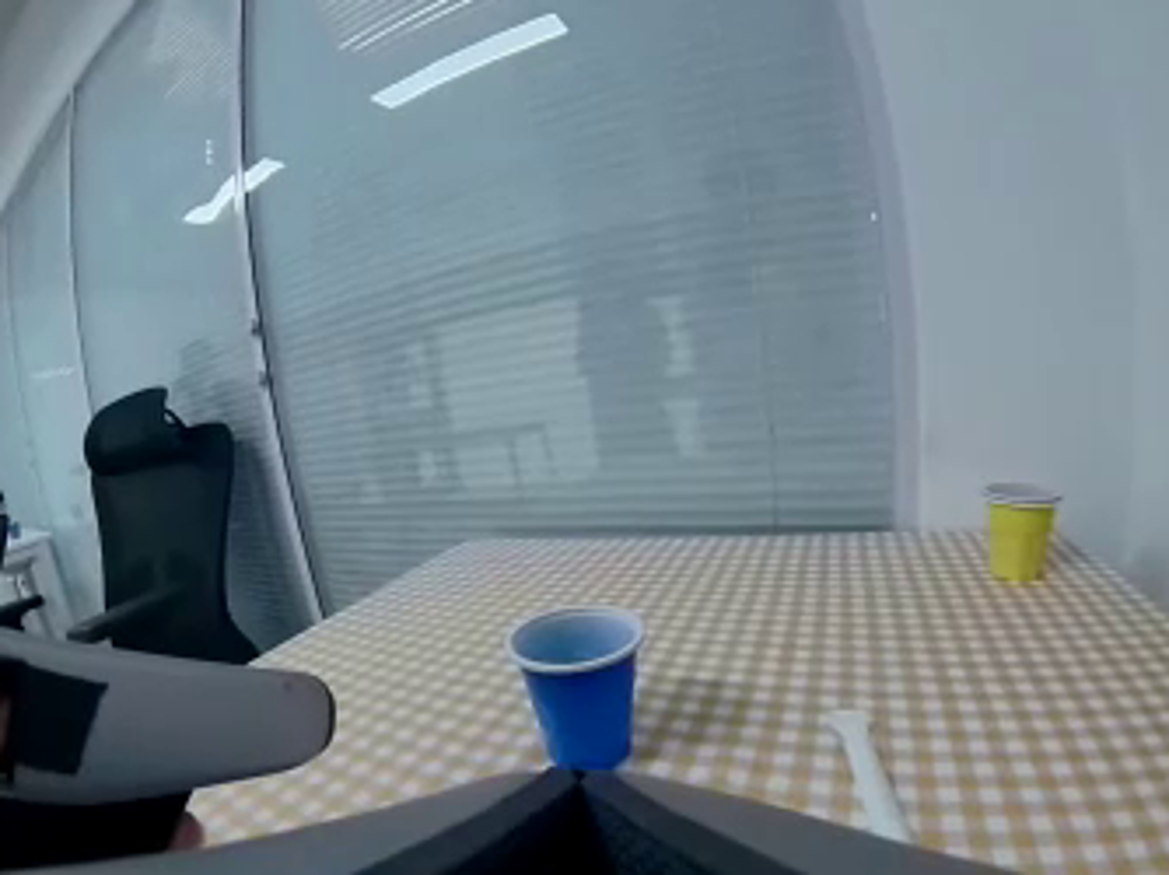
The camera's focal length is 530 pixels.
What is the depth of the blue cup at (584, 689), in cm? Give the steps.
Actual span ≈ 5.0 cm
Edge pixels: (530, 689), (631, 689)
Span in pixels = 631 - 530 = 101 px
Depth = focal length · actual span / span in pixels = 530 · 5.0 / 101 = 26.2 cm
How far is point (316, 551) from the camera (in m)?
1.018
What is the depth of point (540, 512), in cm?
78.9
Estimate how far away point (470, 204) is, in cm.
70.1
